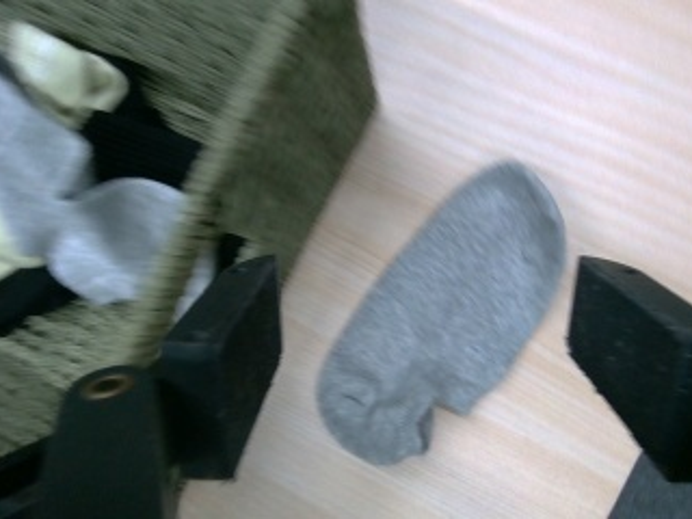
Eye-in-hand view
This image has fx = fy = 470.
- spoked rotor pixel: Not in frame
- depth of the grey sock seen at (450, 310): 231 mm
